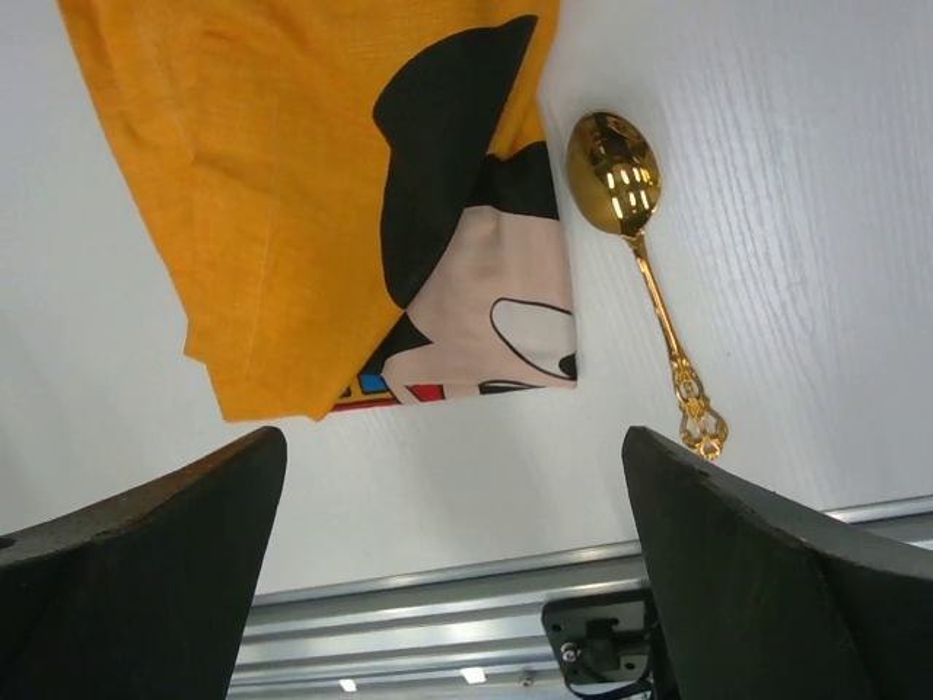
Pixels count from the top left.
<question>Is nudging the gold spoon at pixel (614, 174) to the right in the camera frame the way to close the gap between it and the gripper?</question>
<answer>no</answer>
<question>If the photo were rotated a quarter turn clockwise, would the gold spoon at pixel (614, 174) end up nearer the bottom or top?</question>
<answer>bottom</answer>
